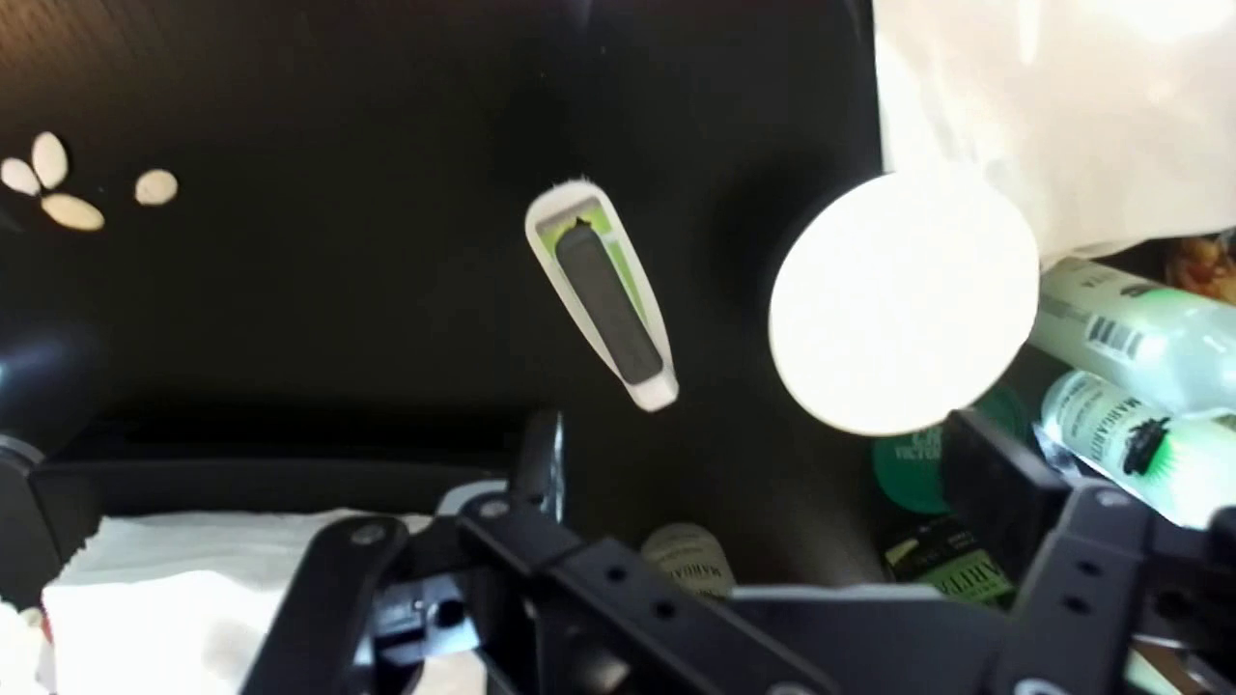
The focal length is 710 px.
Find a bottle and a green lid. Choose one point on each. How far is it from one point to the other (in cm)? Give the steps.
Bottle: at (1131, 329), depth: about 28.5 cm
Green lid: at (908, 455), depth: about 38.6 cm
Gap in the image plane: about 8.2 cm
Depth gap = 38.6 - 28.5 = 10.1 cm
Total distance = sqrt(gap in the image plane^2 + depth gap^2) = sqrt(8.2^2 + 10.1^2) = 13.0 cm
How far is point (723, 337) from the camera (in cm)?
35.5
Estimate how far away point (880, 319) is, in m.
0.28
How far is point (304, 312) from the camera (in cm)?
32.8
